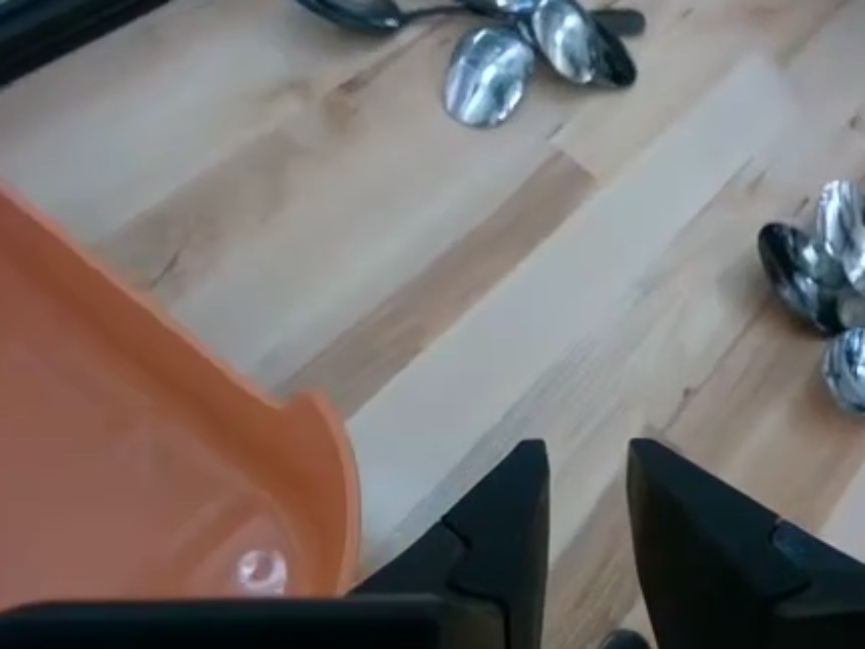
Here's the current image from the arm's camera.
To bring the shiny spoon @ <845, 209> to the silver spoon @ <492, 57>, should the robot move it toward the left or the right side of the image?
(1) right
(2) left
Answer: 2
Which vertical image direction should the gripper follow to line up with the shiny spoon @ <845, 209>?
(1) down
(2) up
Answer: 2
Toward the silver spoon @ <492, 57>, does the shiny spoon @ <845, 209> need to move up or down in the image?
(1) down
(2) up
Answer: 2
